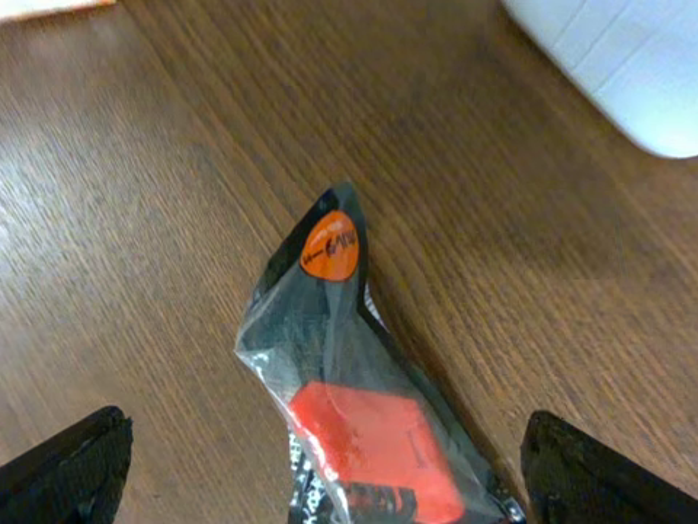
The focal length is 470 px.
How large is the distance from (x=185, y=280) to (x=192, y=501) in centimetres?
7.8

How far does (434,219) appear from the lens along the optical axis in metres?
0.164

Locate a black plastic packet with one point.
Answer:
(358, 393)

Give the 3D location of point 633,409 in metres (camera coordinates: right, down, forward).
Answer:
(0.089, 0.046, 0.152)

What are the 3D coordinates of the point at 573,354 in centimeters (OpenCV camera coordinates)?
(7.2, 3.0, 15.5)

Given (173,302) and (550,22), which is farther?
(173,302)

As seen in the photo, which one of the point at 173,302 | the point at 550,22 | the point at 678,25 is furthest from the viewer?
the point at 173,302

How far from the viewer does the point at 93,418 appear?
0.271 feet

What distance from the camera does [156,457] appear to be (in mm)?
164

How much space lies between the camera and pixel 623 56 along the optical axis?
137mm

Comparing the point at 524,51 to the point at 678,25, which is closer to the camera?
the point at 678,25

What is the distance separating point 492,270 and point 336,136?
2.82 inches

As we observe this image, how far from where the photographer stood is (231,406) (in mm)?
164

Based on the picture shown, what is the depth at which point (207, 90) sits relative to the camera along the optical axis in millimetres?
178

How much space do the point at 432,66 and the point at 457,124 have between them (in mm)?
23

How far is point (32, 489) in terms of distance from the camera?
6.3 cm

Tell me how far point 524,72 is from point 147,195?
0.471ft

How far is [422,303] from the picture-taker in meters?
0.161
